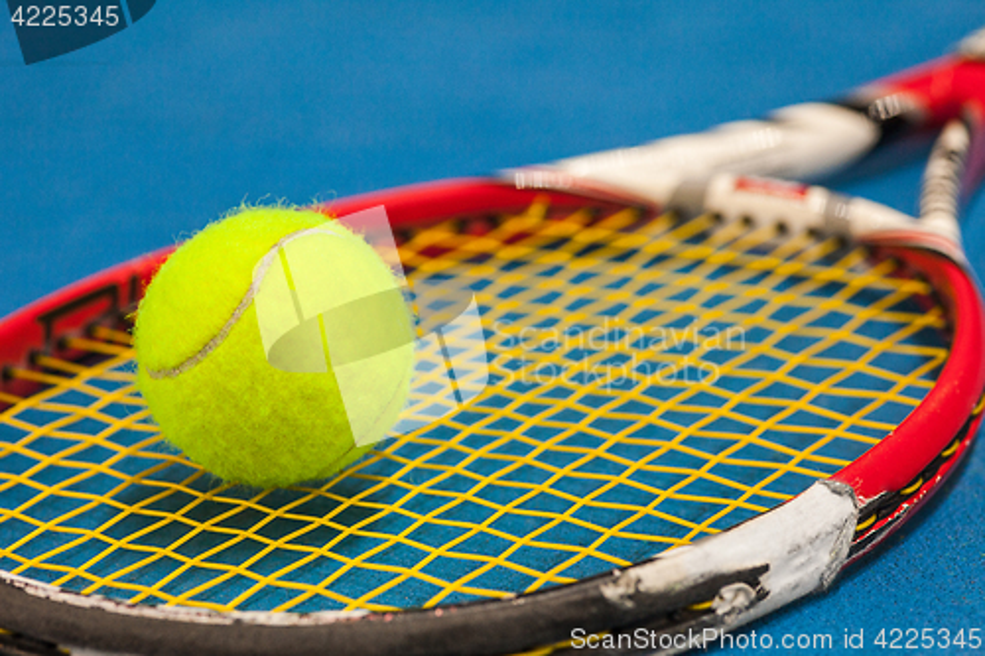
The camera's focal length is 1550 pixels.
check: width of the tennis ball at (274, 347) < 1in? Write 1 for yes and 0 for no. 0
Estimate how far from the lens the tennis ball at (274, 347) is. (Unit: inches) Looks like 14.2in.
